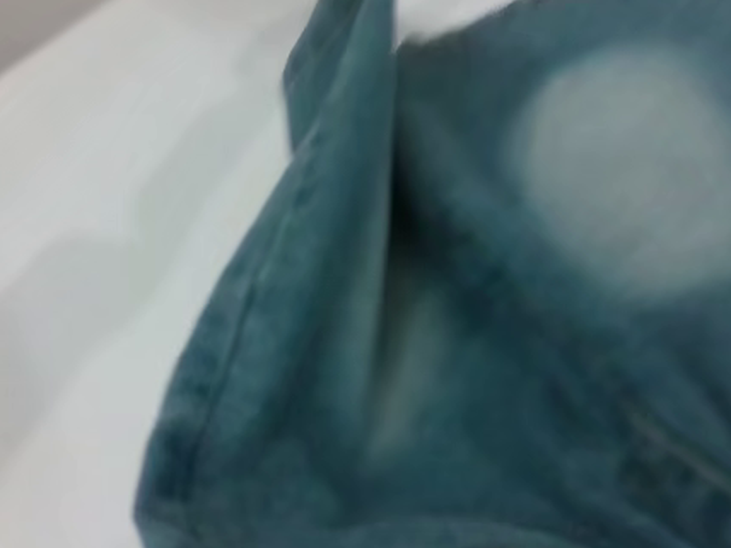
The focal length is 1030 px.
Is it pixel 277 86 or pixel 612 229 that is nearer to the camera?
pixel 612 229

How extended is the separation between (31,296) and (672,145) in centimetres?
37.0

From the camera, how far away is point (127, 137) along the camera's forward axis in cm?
69.6

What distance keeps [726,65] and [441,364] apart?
195 mm

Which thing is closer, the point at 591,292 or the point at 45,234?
the point at 591,292

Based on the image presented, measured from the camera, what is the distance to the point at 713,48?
1.637ft

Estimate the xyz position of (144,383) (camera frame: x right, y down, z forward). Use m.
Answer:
(-0.110, 0.054, 0.509)

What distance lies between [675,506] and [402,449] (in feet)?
0.364

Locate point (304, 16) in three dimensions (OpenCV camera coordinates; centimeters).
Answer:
(-4.2, -17.6, 70.8)

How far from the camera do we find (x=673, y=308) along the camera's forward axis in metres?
0.404

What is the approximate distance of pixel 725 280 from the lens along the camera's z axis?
40.3 cm

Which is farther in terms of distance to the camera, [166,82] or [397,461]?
[166,82]

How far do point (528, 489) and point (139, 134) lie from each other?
16.38 inches

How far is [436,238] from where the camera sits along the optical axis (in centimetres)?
49.0

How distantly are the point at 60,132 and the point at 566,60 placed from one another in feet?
1.260

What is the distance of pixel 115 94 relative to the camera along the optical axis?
0.751 metres

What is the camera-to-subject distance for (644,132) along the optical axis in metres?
0.479

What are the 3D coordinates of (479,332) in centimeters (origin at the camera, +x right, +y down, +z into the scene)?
(4.9, 2.5, 44.5)

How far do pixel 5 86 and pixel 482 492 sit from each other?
0.621 metres

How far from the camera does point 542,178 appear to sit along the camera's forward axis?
1.592 feet

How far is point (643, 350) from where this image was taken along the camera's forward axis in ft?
1.295
